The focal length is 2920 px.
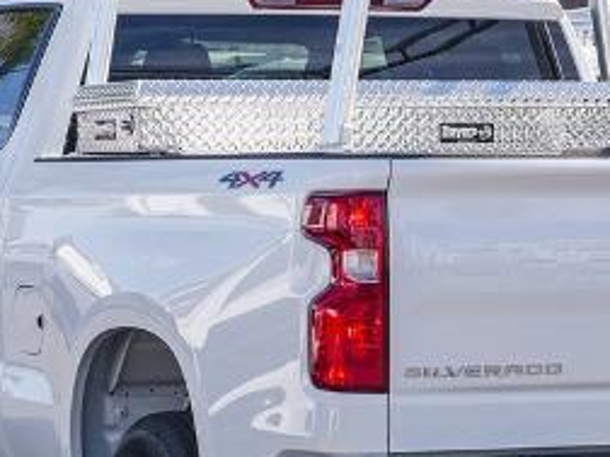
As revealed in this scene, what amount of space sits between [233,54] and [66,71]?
0.73m

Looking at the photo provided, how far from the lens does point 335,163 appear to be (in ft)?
22.3

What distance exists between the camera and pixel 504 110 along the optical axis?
8.01 m

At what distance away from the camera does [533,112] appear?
809cm

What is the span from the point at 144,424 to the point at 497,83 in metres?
1.42

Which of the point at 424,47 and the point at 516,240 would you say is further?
the point at 424,47

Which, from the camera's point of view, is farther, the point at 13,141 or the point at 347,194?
the point at 13,141

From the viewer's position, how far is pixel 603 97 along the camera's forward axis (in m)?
8.24

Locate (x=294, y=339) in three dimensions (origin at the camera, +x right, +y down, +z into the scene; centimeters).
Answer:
(-3, 26, 689)

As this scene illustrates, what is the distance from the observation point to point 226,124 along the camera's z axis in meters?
8.37

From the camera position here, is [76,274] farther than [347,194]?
Yes

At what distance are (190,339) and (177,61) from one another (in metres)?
1.93

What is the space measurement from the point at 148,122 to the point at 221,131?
0.99 feet

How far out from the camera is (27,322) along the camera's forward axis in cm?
847

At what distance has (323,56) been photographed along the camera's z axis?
9.31 m

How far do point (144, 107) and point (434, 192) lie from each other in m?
1.56

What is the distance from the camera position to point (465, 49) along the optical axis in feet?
31.1

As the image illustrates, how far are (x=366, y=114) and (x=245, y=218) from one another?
860 millimetres

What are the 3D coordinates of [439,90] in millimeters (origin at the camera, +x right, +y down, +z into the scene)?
(375, -385, 8158)

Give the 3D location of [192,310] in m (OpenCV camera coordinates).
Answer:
(-0.28, 0.21, 7.35)

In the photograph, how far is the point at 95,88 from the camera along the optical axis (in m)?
8.44
